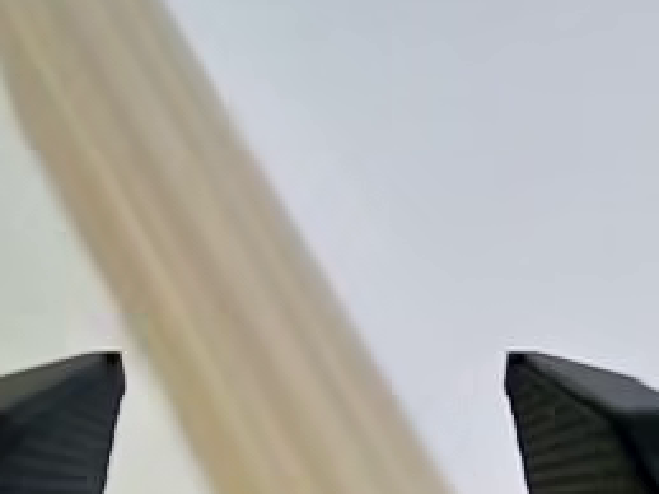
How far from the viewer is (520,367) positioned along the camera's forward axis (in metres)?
0.10

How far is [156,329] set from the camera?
366 millimetres

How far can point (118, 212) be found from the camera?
0.39 m

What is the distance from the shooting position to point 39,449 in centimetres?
7.1

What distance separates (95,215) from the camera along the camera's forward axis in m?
0.37
